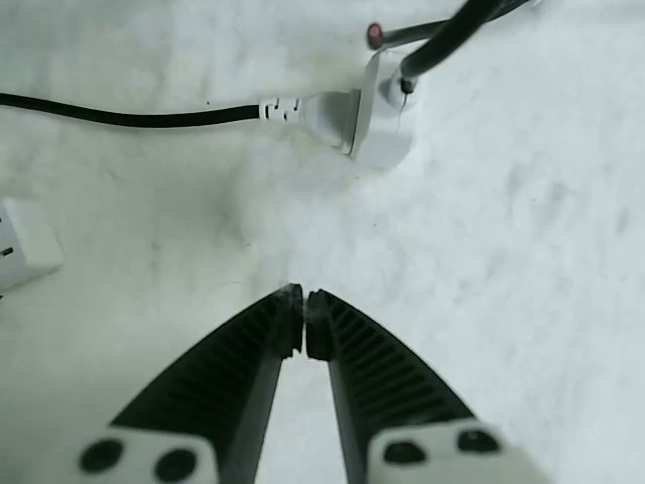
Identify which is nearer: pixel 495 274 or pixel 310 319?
pixel 310 319

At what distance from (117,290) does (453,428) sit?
0.491 feet

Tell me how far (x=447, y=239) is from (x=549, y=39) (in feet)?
0.310

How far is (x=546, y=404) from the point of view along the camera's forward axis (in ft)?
0.616

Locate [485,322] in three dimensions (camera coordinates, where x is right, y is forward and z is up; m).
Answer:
(0.064, 0.188, -0.033)

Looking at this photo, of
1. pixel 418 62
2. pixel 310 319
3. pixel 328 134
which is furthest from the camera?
pixel 328 134

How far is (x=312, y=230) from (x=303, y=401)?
7.0 centimetres

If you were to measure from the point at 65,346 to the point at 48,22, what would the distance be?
133mm

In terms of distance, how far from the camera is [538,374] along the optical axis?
0.617 ft

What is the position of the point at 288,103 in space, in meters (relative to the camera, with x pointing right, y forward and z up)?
(-0.016, 0.177, 0.054)

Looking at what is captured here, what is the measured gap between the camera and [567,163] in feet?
0.626

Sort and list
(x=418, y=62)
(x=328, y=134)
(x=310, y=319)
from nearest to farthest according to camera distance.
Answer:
(x=418, y=62), (x=310, y=319), (x=328, y=134)

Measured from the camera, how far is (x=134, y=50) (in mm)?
187

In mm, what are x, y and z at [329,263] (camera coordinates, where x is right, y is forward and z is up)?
(-1, 187, -9)

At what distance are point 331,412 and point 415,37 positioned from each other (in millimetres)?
154

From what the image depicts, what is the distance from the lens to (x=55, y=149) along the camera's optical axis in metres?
0.185

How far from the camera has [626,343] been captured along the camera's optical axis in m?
0.190

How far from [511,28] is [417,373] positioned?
160 millimetres

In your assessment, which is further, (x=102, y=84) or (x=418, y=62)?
(x=102, y=84)

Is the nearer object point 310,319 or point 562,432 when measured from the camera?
point 310,319

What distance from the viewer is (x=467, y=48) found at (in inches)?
7.52

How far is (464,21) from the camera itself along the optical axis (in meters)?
0.091

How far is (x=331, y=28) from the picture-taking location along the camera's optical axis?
0.189m
